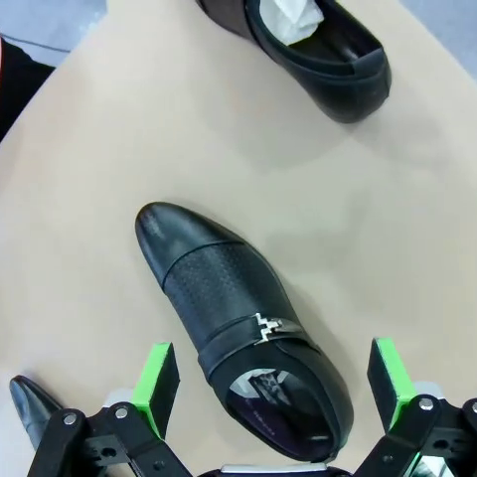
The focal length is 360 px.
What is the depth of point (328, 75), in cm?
22.8
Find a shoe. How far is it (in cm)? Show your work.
Location: (212, 270)
Edge pixels: (199, 356), (288, 300)
Apparent size = sqrt((288 - 199)^2 + (356 - 300)^2) = 105 px
True size ≈ 8.8 cm
Distance from the camera = focal length * true size / apparent size = 360 * 8.8 / 105 = 30.2 cm
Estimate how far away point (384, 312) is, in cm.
32.0
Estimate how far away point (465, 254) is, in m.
0.302
